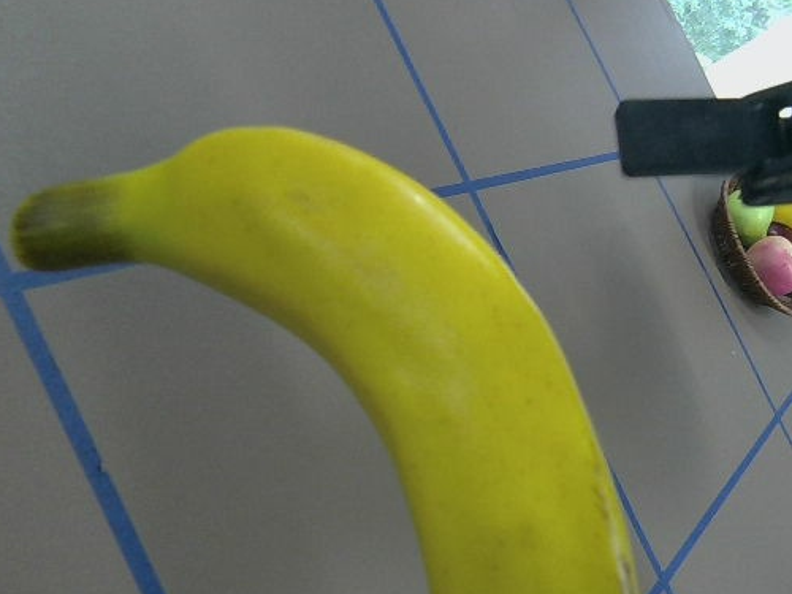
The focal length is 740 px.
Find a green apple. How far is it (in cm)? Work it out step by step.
Pixel: (751, 220)
Opposite edges: (730, 213), (767, 230)
Apparent size = sqrt((767 - 730)^2 + (230 - 213)^2) = 41 px
Physical size: about 5.8 cm
Depth = focal length * physical size / apparent size = 740 * 5.8 / 41 = 104.7 cm
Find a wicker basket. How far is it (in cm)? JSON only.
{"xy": [727, 239], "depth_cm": 101.5}
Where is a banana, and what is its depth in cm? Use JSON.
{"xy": [284, 219], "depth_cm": 14.8}
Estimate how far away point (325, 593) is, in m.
0.426
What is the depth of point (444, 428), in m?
0.133
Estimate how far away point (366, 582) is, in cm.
44.8
